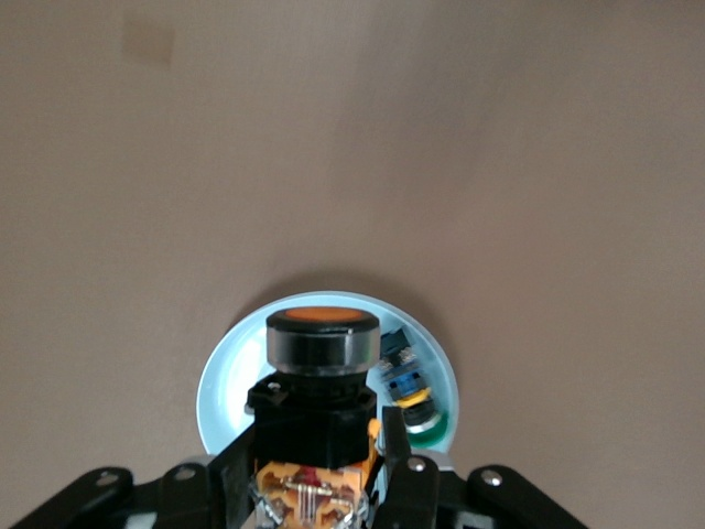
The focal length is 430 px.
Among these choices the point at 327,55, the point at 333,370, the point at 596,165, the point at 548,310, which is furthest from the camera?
the point at 548,310

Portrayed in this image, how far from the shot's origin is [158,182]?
0.279m

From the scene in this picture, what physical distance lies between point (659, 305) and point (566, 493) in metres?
0.173

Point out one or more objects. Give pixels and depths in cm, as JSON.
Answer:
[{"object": "light blue plate", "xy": [220, 386], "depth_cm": 31.3}, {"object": "orange switch", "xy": [317, 353], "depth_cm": 12.8}]

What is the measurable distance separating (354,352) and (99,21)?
0.262 meters

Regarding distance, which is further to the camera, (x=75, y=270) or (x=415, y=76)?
(x=75, y=270)

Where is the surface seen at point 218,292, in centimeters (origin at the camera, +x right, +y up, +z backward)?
(-9.7, -1.6, -30.0)

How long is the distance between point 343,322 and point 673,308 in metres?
0.303

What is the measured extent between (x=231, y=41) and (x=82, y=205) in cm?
14.5

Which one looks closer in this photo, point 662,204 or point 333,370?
point 333,370

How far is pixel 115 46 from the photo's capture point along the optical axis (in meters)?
0.258

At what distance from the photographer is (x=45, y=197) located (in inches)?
10.98

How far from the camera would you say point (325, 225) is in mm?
290

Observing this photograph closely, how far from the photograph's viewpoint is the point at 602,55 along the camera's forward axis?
0.269 m

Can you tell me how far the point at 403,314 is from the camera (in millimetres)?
295

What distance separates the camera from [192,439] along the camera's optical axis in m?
0.330

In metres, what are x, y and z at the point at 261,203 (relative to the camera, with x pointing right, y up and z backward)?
(-0.063, 0.044, -0.285)

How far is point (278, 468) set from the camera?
0.430ft
